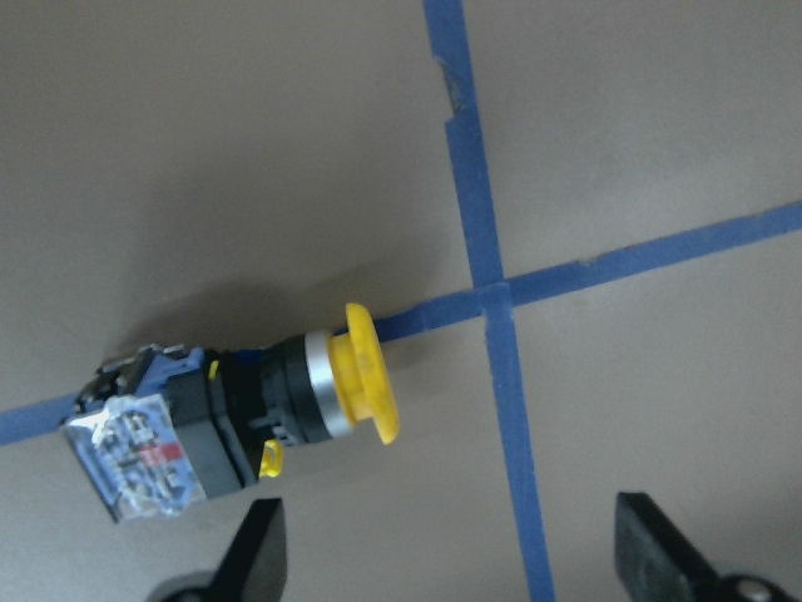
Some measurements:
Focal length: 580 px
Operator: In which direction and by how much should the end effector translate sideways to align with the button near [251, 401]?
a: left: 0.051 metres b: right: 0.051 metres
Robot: a
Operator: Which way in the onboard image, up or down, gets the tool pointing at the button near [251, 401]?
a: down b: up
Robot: b
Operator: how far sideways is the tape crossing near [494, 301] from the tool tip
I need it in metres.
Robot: Right: 0.016 metres.
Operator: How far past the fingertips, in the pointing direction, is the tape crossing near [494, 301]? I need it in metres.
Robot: 0.024 metres.
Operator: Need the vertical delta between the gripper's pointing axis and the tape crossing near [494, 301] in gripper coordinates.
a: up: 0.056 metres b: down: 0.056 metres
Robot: a
